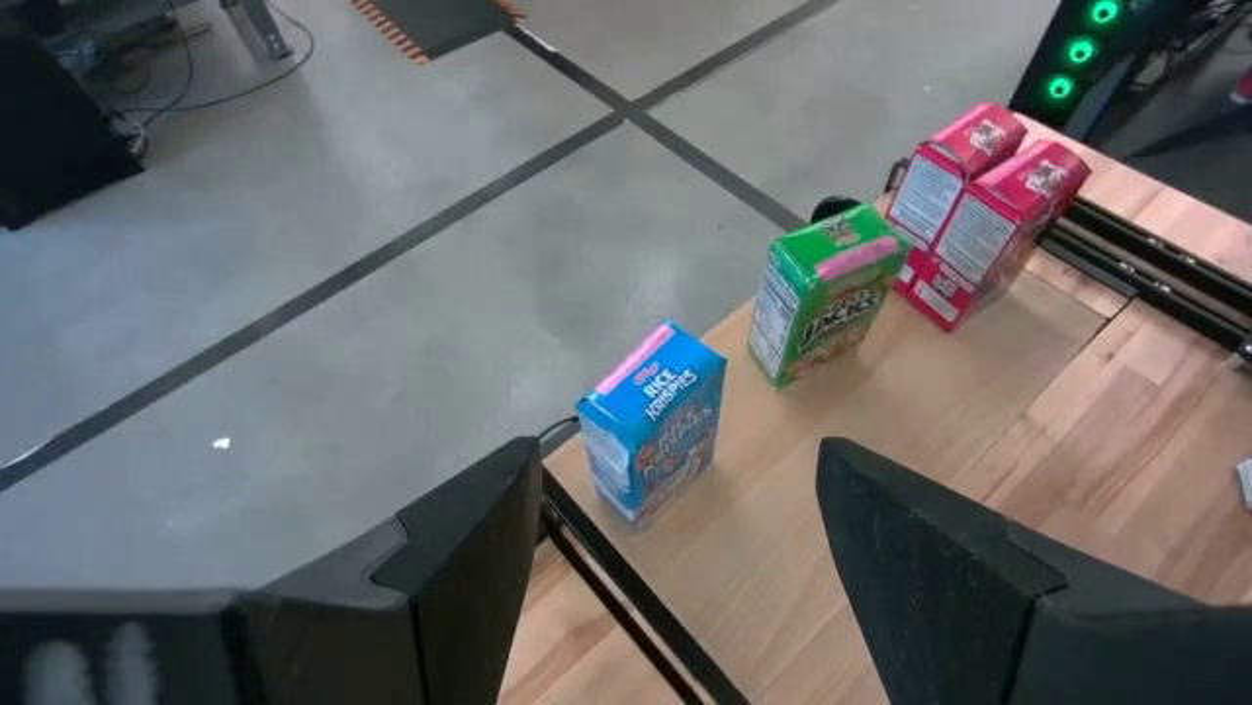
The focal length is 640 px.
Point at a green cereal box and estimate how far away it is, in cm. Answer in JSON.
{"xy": [832, 271], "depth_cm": 36.4}
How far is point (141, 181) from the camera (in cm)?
220.3
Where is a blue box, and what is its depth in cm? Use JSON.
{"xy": [650, 412], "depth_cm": 31.5}
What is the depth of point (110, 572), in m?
1.44
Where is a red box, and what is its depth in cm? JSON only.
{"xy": [1024, 192], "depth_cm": 38.9}
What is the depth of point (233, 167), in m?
2.22
